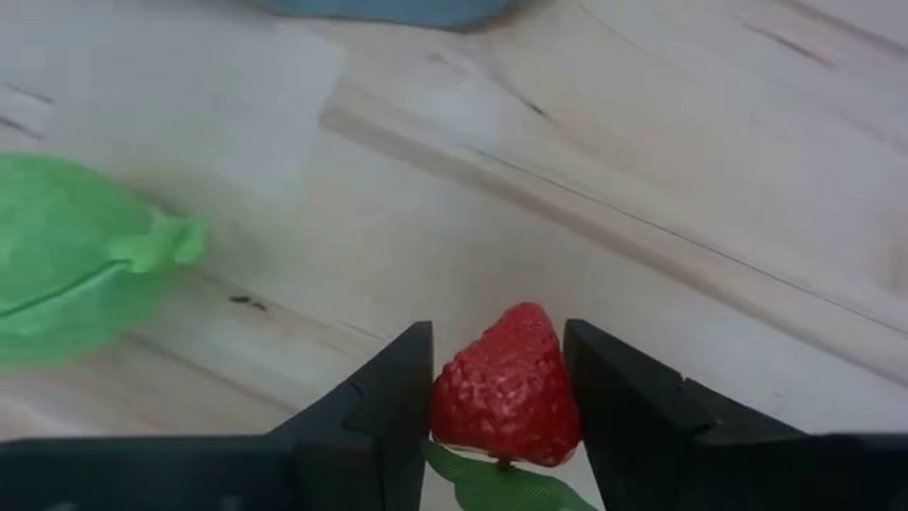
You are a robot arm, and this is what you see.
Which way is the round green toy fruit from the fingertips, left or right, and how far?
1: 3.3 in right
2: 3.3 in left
2: 3.3 in left
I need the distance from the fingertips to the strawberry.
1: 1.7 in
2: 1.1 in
2: 1.1 in
